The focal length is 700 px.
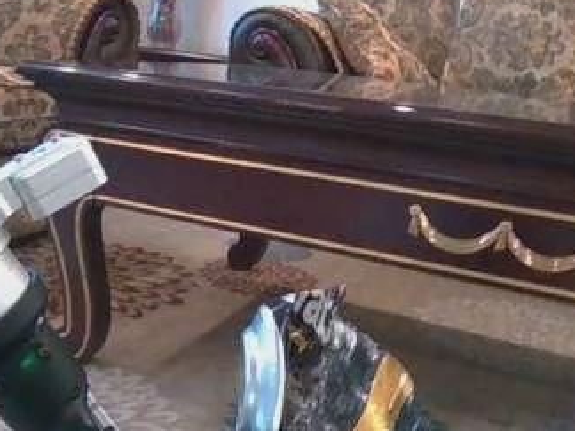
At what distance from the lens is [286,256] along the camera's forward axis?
6.468ft

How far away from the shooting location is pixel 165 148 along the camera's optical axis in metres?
1.033

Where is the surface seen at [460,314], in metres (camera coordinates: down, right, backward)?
(0.241, 0.409, -1.683)

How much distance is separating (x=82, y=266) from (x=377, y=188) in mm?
521

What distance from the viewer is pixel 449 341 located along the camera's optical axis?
1.511 m

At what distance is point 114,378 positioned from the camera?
116.2 cm

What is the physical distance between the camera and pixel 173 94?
991 millimetres

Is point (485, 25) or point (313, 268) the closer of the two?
point (313, 268)

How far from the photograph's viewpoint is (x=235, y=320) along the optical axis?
1477mm

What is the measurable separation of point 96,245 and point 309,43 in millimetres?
1226

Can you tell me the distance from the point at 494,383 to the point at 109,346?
73.3cm

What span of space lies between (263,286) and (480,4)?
4.248 ft

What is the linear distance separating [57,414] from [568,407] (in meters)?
1.137

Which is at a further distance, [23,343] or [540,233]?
[540,233]

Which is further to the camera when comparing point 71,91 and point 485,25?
point 485,25

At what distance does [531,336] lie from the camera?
1591mm

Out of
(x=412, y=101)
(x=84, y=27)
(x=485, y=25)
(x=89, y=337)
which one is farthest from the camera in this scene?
(x=485, y=25)

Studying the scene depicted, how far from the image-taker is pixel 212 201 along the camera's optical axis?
102.6 cm

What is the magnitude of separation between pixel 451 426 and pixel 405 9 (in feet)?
5.981

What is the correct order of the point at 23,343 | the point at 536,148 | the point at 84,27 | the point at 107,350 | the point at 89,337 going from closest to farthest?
the point at 23,343 → the point at 536,148 → the point at 89,337 → the point at 107,350 → the point at 84,27

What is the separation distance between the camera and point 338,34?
223.8cm

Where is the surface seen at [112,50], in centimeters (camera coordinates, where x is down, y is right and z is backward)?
(-45.0, -48.3, -193.3)

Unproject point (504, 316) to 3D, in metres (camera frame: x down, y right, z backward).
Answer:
(0.247, 0.519, -1.704)
